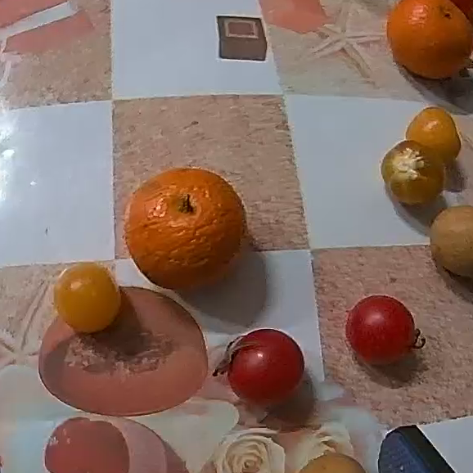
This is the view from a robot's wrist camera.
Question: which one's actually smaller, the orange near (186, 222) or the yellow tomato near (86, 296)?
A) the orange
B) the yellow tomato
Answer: B)

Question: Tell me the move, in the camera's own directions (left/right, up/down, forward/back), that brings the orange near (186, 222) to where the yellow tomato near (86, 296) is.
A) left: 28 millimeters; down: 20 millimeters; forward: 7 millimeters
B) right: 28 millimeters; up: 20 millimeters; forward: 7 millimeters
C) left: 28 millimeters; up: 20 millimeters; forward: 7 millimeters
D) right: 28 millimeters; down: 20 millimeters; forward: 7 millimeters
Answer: A)

